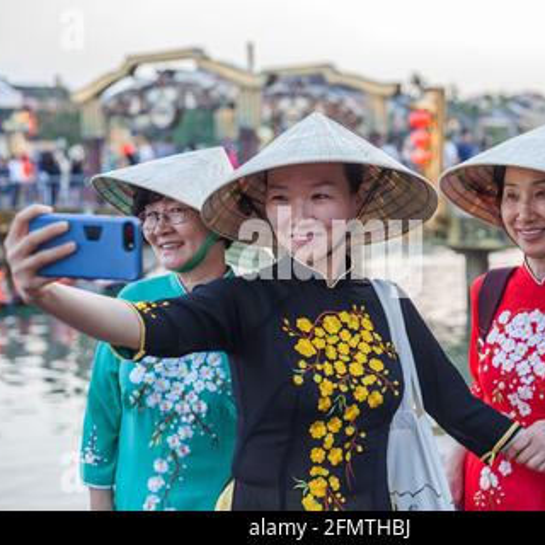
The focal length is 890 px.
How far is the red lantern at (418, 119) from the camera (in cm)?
1248.8
